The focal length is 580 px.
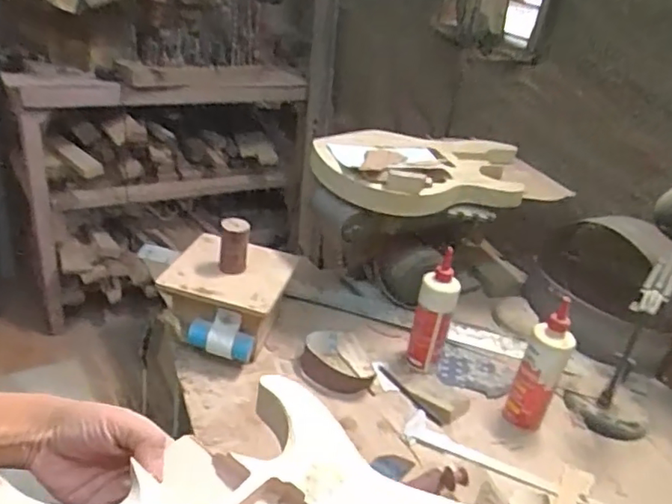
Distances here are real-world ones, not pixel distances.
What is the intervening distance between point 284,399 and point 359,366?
0.529 meters

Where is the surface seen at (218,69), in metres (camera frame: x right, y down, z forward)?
(-0.364, -0.569, 1.803)

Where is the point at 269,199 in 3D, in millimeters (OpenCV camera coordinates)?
(-257, -205, 2249)

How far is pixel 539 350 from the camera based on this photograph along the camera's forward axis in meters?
0.916

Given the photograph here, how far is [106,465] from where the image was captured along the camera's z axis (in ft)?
1.525

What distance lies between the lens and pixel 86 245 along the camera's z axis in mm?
1830

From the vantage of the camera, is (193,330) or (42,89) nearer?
(193,330)

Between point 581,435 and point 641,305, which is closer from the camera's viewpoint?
point 641,305

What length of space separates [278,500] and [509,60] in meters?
1.295

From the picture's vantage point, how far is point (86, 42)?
1662 millimetres

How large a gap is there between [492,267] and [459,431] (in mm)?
531

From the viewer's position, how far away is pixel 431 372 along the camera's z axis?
1045 millimetres

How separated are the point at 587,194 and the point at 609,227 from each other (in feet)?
0.326

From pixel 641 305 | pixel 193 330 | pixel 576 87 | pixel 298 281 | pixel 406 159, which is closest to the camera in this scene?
pixel 641 305

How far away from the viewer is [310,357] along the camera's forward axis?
102.1 centimetres

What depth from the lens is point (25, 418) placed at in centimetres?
44.4

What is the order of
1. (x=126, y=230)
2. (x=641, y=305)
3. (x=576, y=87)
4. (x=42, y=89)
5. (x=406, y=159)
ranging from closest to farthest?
(x=641, y=305) < (x=406, y=159) < (x=576, y=87) < (x=42, y=89) < (x=126, y=230)

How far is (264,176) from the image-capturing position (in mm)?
2145

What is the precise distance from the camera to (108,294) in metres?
2.016

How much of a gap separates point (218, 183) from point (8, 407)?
5.623ft

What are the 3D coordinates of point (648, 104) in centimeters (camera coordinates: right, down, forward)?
(67.3, -31.8, 124.8)

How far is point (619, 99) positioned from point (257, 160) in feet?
4.094

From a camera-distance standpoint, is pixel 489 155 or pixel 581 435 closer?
pixel 581 435
